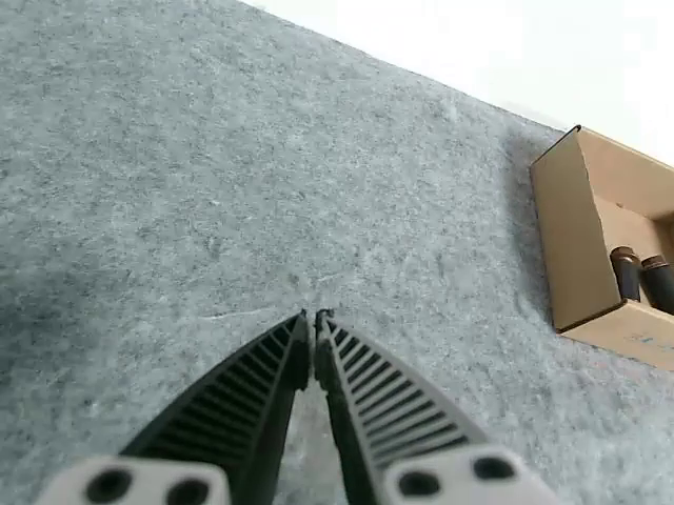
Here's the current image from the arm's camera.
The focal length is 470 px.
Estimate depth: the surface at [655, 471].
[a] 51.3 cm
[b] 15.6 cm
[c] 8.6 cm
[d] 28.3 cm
d
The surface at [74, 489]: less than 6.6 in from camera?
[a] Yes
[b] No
a
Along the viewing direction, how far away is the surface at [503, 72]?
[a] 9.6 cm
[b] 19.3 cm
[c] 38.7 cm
c
